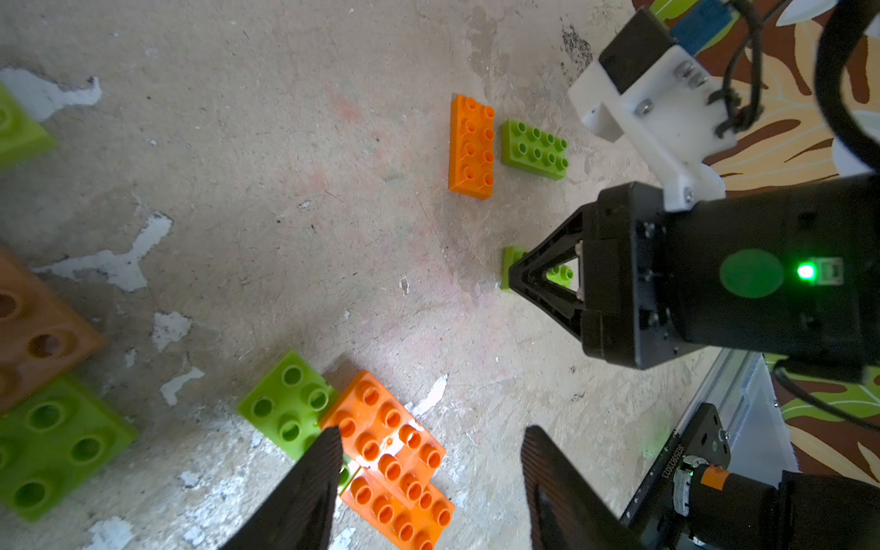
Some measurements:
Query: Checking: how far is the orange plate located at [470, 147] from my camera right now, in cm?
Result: 21.1 cm
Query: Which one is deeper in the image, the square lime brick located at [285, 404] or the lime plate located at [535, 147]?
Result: the lime plate
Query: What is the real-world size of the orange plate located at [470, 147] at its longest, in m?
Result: 0.065 m
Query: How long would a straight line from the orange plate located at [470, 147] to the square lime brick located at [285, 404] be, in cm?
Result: 17.9 cm
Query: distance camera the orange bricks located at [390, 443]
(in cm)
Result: 15.5 cm
